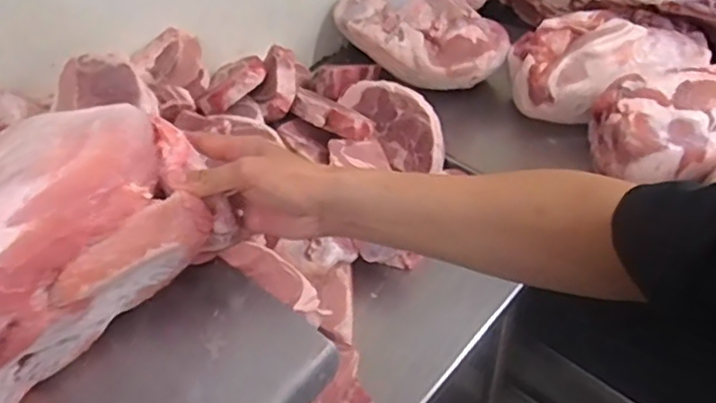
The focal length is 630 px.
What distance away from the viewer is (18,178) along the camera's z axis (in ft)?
1.379

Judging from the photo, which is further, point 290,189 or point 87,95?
point 87,95

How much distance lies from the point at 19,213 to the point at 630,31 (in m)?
1.028

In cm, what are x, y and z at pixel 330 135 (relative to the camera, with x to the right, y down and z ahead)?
(-4.7, -11.4, 107.9)

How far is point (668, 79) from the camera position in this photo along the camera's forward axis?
1021mm

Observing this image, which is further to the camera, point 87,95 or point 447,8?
point 447,8

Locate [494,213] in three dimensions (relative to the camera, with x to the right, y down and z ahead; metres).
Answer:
(0.105, 0.009, 0.486)

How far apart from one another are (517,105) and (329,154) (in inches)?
15.29

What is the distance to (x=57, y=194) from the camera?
41.5cm

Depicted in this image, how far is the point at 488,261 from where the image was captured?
1.612 feet

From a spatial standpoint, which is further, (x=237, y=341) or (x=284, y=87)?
(x=284, y=87)

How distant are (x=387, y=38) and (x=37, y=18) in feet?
1.987

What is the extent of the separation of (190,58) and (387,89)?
354mm

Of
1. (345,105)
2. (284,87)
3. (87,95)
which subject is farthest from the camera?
(345,105)

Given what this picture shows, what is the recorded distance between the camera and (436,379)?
0.871 metres

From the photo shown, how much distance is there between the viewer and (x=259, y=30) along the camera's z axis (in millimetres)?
1236

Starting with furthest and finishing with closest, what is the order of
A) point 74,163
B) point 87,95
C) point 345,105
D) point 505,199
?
point 345,105, point 87,95, point 505,199, point 74,163

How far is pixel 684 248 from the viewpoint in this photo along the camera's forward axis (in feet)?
1.399

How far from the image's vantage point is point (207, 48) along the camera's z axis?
1139 millimetres

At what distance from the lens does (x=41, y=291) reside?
1.307 ft

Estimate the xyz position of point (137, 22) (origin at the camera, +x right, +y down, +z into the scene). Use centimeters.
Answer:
(-35.5, -29.0, 101.1)

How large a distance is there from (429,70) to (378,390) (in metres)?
0.598

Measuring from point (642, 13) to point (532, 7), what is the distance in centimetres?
29.8
